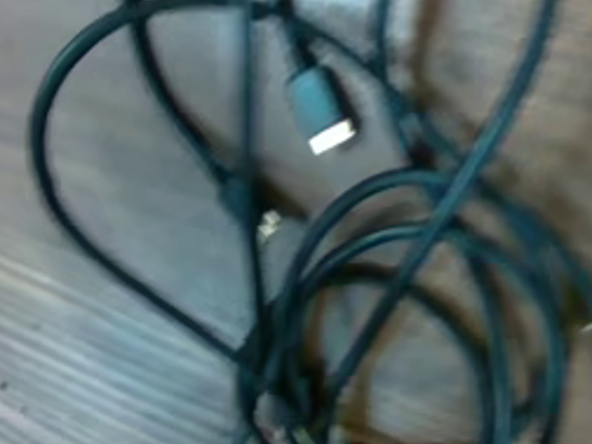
- the point at (x=12, y=59) camera depth: 12.9 in.
- the point at (x=283, y=426) camera distance: 11.5 in.
- the point at (x=546, y=191)-the point at (x=318, y=388) closer to camera: The point at (x=546, y=191).
- distance the point at (x=186, y=81) to the point at (x=546, y=191): 5.4 in.
- range to the point at (x=186, y=81): 11.3 in.
